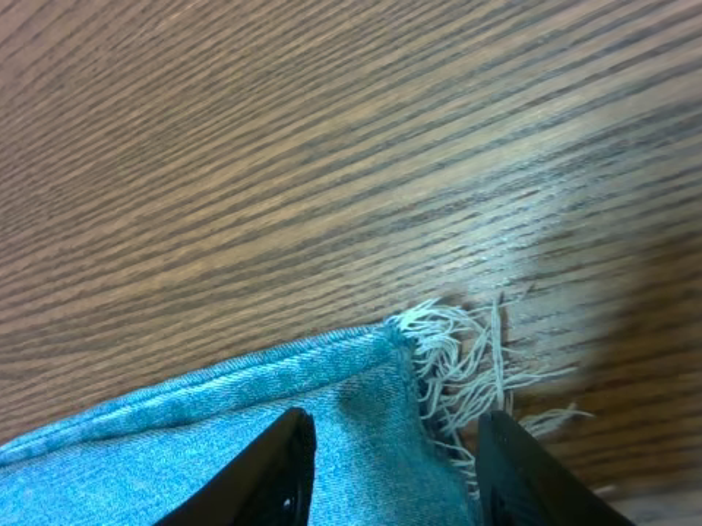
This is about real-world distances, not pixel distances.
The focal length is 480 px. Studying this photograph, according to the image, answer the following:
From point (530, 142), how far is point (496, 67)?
0.065ft

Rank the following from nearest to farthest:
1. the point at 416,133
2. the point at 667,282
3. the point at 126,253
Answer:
the point at 667,282 < the point at 416,133 < the point at 126,253

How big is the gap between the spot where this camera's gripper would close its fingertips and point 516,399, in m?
0.032

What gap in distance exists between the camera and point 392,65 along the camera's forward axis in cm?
12.0

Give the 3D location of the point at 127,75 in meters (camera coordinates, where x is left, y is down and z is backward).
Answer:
(0.073, -0.062, -0.161)

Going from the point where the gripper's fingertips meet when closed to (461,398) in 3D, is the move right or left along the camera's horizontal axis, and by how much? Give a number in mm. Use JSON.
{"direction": "right", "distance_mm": 18}

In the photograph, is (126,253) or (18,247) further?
(18,247)

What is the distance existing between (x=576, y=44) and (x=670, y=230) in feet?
0.149

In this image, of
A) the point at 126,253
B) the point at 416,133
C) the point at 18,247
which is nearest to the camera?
the point at 416,133

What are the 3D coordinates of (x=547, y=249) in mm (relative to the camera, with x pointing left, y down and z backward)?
(-44, -3, -103)

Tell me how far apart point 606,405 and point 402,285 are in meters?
0.053

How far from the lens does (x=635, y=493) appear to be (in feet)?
0.311

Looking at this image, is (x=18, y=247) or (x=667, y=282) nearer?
(x=667, y=282)

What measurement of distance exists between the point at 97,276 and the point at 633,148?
16.4 cm

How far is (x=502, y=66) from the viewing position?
10.7cm

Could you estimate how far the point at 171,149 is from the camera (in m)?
0.153

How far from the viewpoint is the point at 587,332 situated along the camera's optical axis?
9.9 cm

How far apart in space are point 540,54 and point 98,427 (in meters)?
0.171

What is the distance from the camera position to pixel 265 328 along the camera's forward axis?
0.449 feet

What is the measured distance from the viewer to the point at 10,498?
0.585 feet

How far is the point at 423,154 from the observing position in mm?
116

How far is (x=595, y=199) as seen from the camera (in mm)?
98

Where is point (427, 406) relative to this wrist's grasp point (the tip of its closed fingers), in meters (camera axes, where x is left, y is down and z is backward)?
(-0.010, 0.001, -0.020)

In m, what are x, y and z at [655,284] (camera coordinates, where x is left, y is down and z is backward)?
(-0.064, 0.004, -0.093)

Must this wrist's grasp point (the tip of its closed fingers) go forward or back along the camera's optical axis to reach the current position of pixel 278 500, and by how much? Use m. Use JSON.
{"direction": "back", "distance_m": 0.021}

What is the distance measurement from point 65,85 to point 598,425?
0.650 ft
